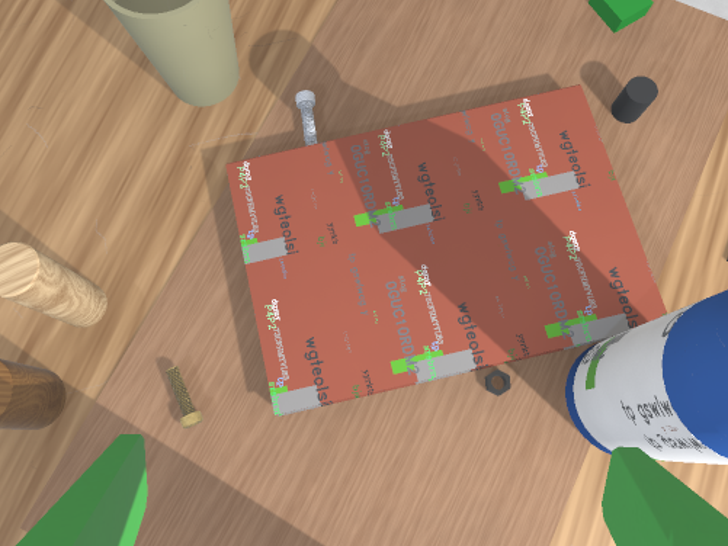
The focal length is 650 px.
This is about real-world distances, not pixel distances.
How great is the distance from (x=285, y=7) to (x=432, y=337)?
253 millimetres

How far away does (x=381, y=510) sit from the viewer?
1.188ft

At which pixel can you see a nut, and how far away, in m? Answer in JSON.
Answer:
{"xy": [504, 379], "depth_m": 0.376}

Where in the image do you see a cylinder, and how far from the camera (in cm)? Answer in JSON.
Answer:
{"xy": [42, 285], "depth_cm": 31.2}

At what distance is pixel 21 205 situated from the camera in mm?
407

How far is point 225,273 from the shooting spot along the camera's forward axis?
0.40 m

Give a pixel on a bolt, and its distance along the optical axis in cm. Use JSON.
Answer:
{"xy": [183, 398], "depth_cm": 36.7}

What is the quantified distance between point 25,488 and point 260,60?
30.4 cm

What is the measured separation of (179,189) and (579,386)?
0.27 m

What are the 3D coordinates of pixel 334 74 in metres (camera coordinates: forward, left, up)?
(0.430, 0.020, 0.133)

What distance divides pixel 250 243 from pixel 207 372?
0.265 ft

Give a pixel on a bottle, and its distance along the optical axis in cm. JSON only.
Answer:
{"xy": [698, 382], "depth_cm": 23.5}

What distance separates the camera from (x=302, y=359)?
1.192 ft

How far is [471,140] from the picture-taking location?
0.40 meters

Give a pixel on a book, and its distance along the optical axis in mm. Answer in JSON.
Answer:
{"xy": [438, 249], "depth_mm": 380}

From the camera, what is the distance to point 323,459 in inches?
14.51

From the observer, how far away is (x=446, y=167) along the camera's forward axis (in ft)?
1.29

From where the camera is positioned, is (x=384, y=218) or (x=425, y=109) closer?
(x=384, y=218)

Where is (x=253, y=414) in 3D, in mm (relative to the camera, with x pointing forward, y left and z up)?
(374, 64, -82)

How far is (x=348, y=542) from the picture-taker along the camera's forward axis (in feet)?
1.17
